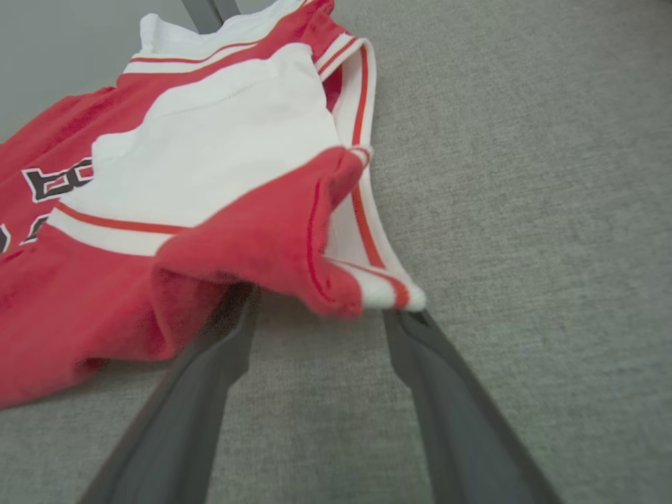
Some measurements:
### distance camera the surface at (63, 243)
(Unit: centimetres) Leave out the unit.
14.8

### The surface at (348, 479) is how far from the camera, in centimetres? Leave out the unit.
9.4

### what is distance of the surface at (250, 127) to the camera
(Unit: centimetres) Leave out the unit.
15.8

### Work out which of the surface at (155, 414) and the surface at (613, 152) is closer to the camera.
surface at (155, 414)

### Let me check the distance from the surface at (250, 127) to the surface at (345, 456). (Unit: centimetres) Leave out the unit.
13.7

